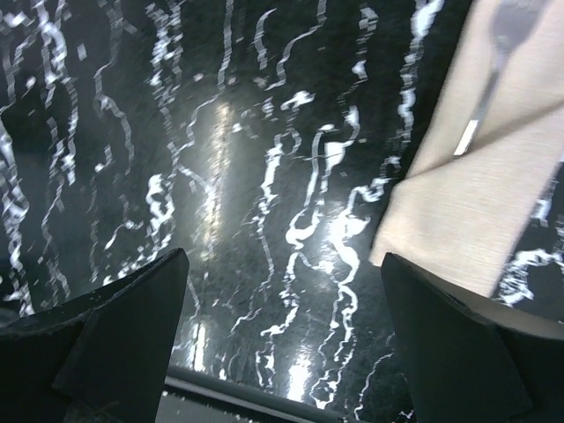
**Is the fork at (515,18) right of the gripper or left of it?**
Right.

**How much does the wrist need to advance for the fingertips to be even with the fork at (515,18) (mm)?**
143 mm.

